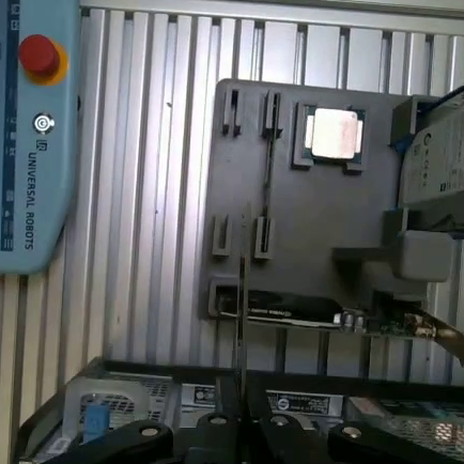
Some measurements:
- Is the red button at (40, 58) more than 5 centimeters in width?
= No
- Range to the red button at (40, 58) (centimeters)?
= 32.3
